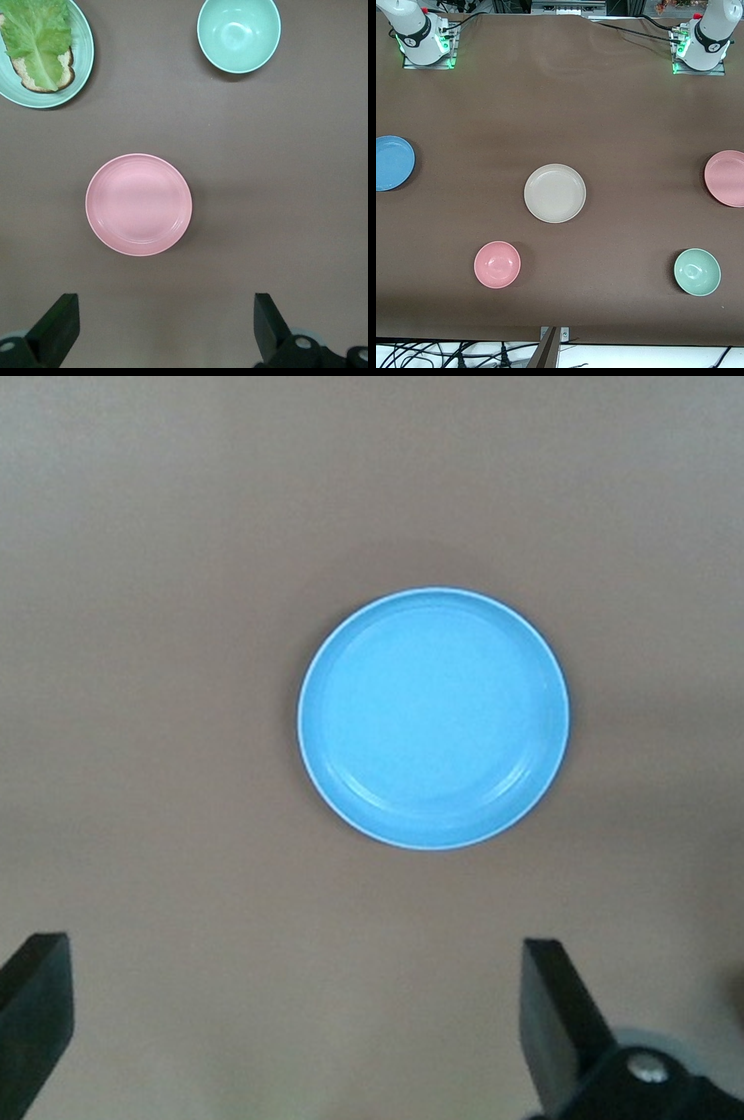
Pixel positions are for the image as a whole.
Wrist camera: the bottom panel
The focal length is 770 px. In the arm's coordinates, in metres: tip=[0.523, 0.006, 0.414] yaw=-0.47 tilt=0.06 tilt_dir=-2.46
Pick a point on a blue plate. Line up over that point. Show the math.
Blue plate: at (430, 716)
Going straight down, the gripper lands at: (348, 664)
Gap right in the image ≈ 0.062 m
Gap up in the image ≈ -0.041 m
Image right, in the arm's axes = (cos(yaw), sin(yaw)) = (cos(-0.47), sin(-0.47)) = (0.892, -0.453)
Image up, in the arm's axes = (-sin(yaw), cos(yaw)) = (0.453, 0.892)
Move = gap right * image right + gap up * image up = 0.062 * (0.892, -0.453) + (-0.041) * (0.453, 0.892) = (0.037, -0.065) m
New position = tip + move = (0.523, 0.006) + (0.037, -0.065) = (0.560, -0.059) m
Length of the move = sqrt(0.037^2 + (-0.065)^2) = 0.075 m
Lined up before moving (within 0.02 m)? 0.075 >= 0.02, so no
